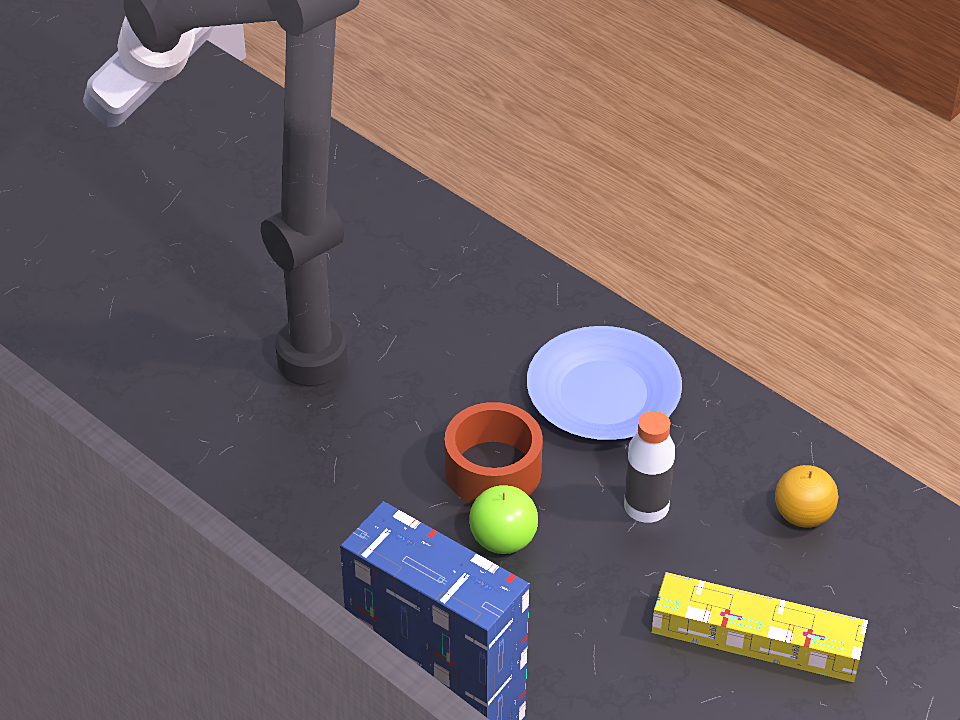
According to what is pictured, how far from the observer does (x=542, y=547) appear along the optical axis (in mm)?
2036

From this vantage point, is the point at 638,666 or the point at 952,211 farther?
the point at 952,211

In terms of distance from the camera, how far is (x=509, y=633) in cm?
174.9

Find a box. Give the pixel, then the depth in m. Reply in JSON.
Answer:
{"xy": [441, 608], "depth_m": 1.725}

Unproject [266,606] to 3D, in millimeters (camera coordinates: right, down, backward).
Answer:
(-134, 154, -1319)

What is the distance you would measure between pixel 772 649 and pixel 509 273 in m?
0.566

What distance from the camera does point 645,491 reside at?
2.024m

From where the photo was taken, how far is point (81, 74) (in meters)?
2.532

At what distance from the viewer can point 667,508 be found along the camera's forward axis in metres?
2.060

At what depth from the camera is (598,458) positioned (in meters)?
2.115

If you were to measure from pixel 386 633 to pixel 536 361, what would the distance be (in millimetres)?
461

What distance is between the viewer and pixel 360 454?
6.947ft

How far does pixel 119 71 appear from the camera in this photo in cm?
209.0

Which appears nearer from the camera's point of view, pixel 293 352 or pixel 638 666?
pixel 638 666

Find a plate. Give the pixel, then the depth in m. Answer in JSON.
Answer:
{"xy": [602, 381], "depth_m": 2.182}

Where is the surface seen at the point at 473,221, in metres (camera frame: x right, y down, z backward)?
(-0.007, -0.155, -2.355)

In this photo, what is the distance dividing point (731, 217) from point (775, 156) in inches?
6.57

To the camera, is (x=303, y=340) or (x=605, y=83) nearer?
(x=303, y=340)

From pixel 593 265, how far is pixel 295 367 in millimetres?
1125
